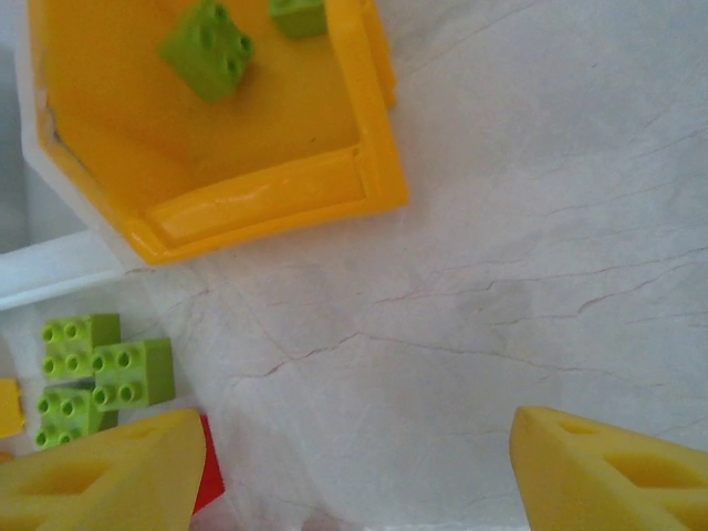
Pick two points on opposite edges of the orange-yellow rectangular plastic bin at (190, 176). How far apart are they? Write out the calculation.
Physical span ~ 12.4 cm
Edge pixels: (37, 135), (386, 111)
Span in pixels = sqrt((386 - 37)**2 + (135 - 111)**2) = 350 px
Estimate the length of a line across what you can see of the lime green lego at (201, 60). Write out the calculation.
Physical span ~ 3.5 cm
Edge pixels: (183, 78), (236, 27)
Span in pixels = sqrt((236 - 183)**2 + (78 - 27)**2) = 74 px
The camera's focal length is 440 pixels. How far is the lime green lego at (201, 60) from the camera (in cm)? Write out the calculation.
Distance = focal length * physical span / span in pixels = 440 * 3.5 / 74 = 20.8 cm
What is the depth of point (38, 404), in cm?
21.8
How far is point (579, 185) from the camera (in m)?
0.173
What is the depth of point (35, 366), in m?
0.253
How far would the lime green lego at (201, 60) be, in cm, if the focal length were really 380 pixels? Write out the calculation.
Distance = focal length * physical span / span in pixels = 380 * 3.5 / 74 = 18.0 cm
